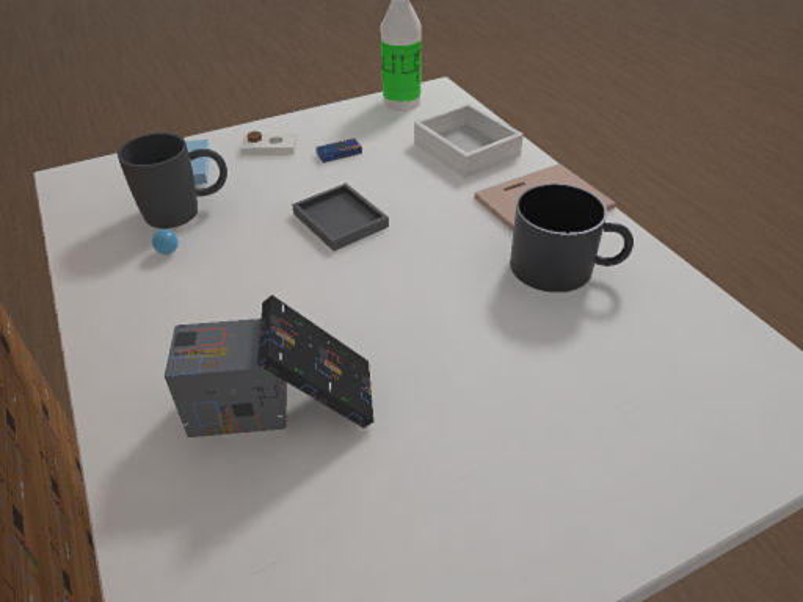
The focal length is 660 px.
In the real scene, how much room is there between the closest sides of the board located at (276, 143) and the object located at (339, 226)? about 12.6cm
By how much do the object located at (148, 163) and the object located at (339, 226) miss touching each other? about 8.8cm
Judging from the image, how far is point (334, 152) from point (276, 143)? about 9.8cm
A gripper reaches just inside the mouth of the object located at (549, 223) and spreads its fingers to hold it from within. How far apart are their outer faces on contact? about 8.9cm
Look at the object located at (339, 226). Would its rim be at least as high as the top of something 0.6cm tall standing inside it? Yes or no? yes
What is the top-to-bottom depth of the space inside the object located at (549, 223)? about 7.5cm
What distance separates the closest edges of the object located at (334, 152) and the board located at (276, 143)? about 3.1cm
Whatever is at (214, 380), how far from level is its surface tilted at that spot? about 89°
